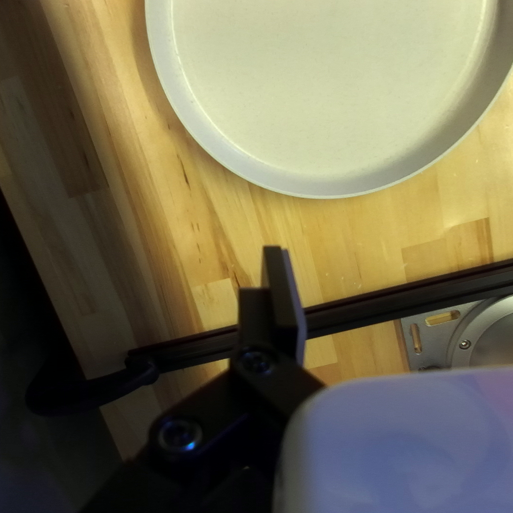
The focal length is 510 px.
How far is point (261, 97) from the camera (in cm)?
36.3
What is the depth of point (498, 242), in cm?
40.1
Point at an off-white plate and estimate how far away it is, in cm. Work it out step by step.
Position in the image: (328, 91)
Opposite edges: (168, 99), (493, 99)
Apparent size = 493 - 168 = 325 px
Real size: about 22.3 cm
Distance = focal length * real size / apparent size = 510 * 22.3 / 325 = 35.0 cm
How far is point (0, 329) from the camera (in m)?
0.513
